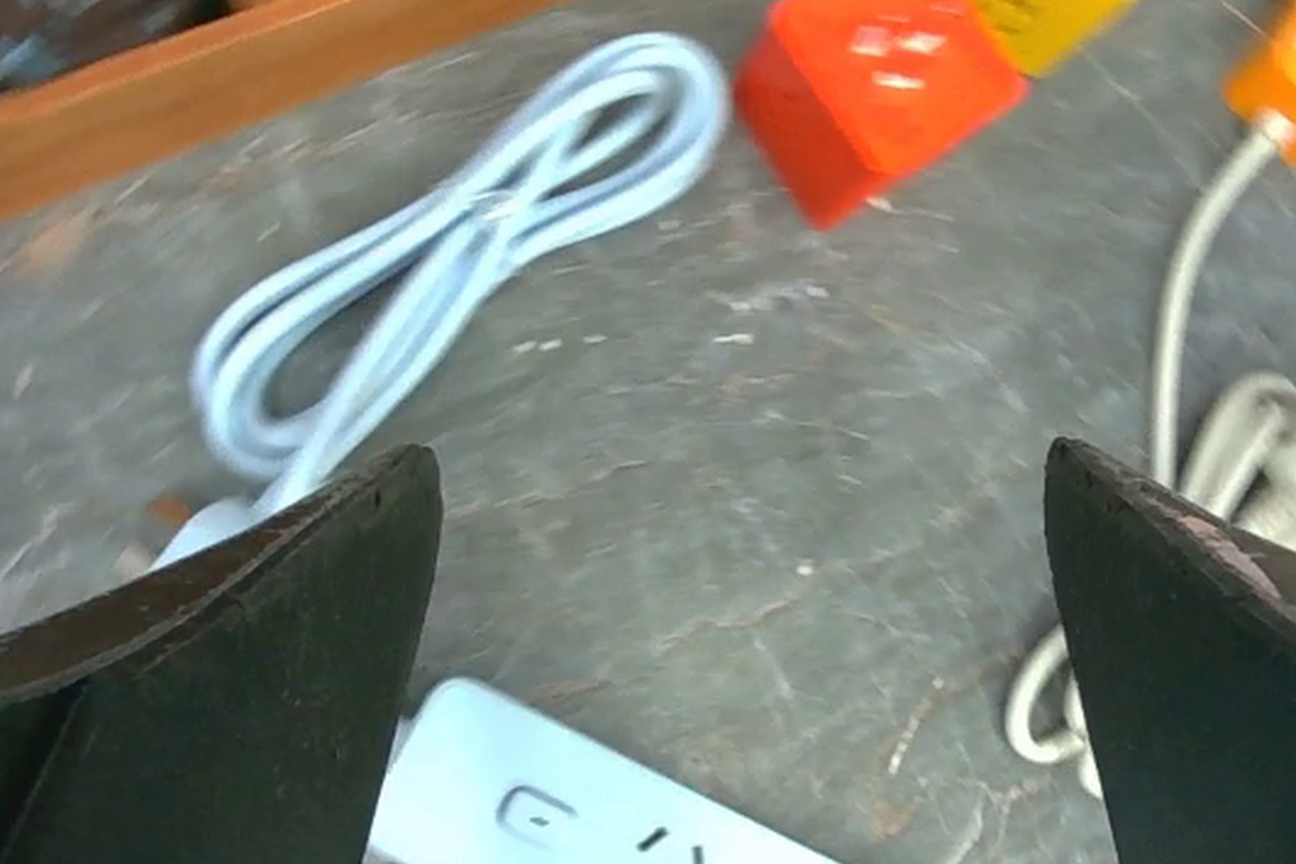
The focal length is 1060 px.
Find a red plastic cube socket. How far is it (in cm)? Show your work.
Pixel: (874, 79)
Edges: (760, 143), (971, 6)
Size in the image = sqrt((971 - 760)^2 + (143 - 6)^2) = 252 px
Physical size ≈ 7.8 cm
Depth = focal length * physical size / size in the image = 1060 * 7.8 / 252 = 32.8 cm
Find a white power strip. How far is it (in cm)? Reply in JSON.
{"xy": [530, 821], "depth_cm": 25.8}
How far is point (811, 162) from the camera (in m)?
0.331
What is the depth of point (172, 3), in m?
0.259
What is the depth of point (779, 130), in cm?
33.7
